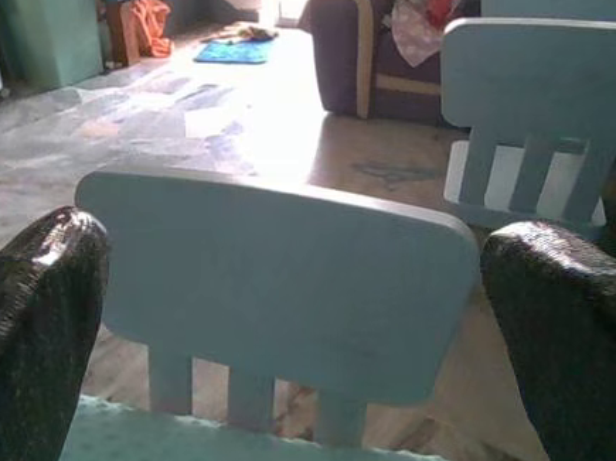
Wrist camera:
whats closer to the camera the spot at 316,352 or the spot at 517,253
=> The spot at 517,253.
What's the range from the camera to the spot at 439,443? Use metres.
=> Around 1.049 m.
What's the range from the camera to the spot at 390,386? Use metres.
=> Around 0.535 m.
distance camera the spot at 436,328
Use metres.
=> Around 0.498 m.
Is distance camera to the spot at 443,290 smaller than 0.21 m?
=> No.
